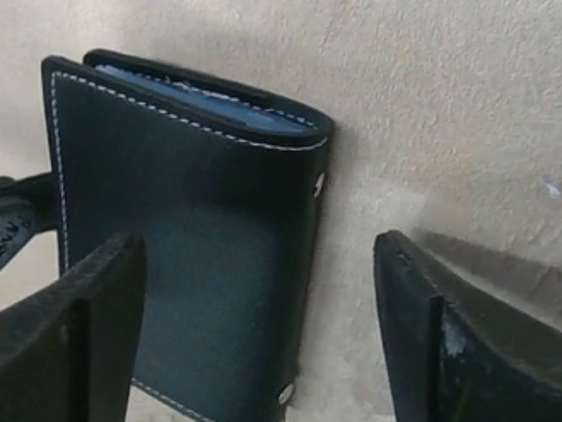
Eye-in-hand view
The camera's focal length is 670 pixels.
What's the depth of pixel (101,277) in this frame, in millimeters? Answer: roughly 113 mm
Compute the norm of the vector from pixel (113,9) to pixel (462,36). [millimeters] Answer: roughly 109 mm
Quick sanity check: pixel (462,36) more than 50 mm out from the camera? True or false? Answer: true
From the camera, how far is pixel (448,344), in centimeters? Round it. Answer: roughly 9 cm
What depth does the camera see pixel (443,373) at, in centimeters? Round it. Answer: roughly 10 cm
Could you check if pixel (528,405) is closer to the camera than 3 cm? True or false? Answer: false
